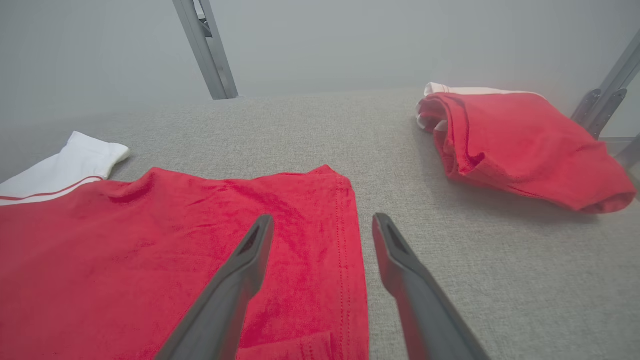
What's the range from the camera to the point at x=440, y=203 (centimeters)? Spell it out.
Twenty centimetres
Check which of the point at x=110, y=215 and the point at x=295, y=86 is farther from the camera.
The point at x=295, y=86
Tell me how far into the scene the point at x=412, y=324 sits, measured from the camera. Use centimeters. Spell it out.
Seven centimetres
Based on this photo, what's the distance between the point at x=295, y=86 and the point at x=412, y=324 (centimeters)? Spell it out.
Sixty-seven centimetres
What's the camera depth reading for the point at x=512, y=33 (centimeters)? Spell it out.
Fifty-three centimetres
